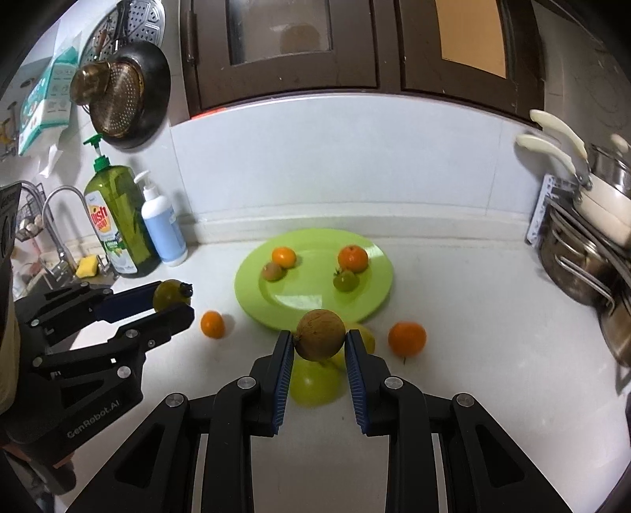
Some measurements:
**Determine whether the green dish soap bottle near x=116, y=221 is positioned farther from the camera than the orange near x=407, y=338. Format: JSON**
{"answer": true}

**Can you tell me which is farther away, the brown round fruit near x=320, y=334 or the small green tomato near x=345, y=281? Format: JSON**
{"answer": "small green tomato"}

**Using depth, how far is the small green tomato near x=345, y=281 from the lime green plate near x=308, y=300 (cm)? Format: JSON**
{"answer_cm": 5.4}

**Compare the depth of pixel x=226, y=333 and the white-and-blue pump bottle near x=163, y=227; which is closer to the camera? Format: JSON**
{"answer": "pixel x=226, y=333"}

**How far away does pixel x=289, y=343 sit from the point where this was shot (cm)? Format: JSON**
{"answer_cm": 10.7}

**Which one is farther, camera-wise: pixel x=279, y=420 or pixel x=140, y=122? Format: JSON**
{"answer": "pixel x=140, y=122"}

